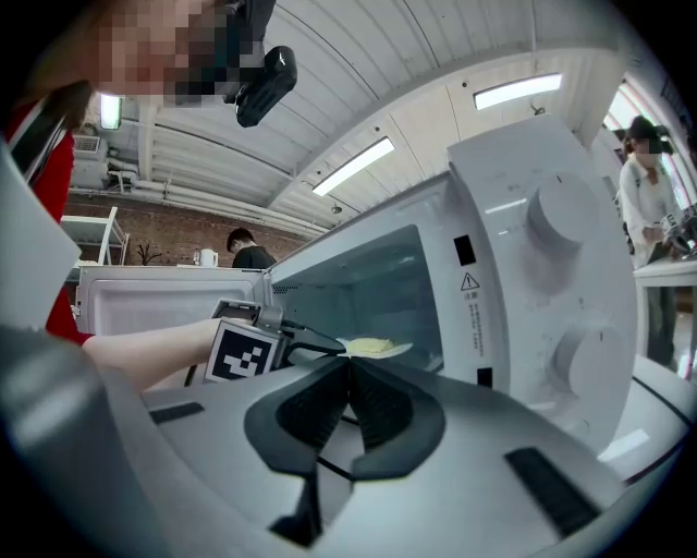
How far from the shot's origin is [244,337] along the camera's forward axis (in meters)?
0.114

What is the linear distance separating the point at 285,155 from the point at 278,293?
214.1 cm

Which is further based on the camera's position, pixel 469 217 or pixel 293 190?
pixel 293 190

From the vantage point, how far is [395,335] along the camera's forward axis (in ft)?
1.292

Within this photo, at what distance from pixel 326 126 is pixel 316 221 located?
2.002 m

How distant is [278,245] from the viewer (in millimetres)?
2710

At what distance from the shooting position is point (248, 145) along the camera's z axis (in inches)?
54.24

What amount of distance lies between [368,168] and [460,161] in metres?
2.522

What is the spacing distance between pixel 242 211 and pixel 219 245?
1.916 ft

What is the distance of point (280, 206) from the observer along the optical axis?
2.594m

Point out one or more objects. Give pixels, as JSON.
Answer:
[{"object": "plate", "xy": [384, 354]}]

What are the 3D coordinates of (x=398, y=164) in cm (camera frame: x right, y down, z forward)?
(69.9, -163.3, 206.6)

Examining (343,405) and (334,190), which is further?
(334,190)

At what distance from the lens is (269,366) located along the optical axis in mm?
120

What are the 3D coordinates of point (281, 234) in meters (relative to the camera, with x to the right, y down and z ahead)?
(-1.235, -0.753, 2.800)

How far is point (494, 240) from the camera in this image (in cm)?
7.0

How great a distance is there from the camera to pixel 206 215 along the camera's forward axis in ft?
5.966
